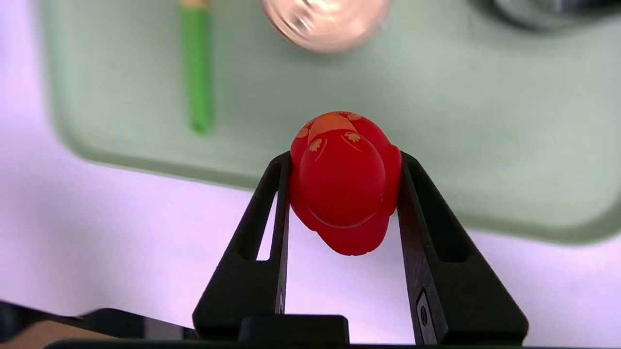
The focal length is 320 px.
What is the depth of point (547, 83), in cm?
17.0
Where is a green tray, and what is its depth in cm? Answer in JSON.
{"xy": [490, 96], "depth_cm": 17.7}
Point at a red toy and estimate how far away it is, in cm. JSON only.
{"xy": [346, 158], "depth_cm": 9.2}
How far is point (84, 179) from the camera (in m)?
0.252
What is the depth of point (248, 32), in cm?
19.4
